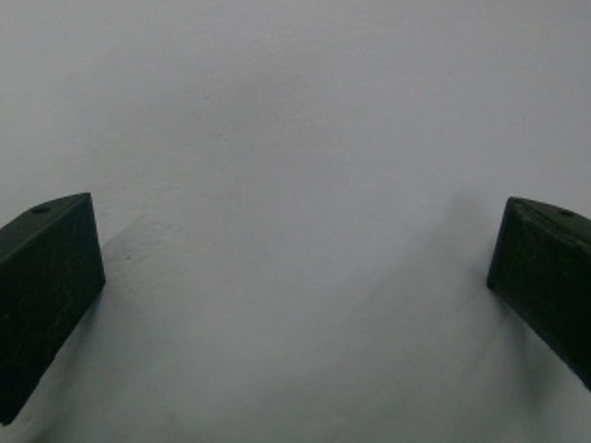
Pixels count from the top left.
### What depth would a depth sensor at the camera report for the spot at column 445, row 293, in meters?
0.10 metres

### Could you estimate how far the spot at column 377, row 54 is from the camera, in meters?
0.13 metres

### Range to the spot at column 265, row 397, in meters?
0.09 metres

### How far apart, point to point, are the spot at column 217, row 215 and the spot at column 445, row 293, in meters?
0.06 metres

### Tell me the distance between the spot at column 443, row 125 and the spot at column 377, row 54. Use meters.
0.03 metres

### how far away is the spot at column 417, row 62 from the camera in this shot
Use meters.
0.13 metres

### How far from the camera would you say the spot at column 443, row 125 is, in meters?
0.12 metres

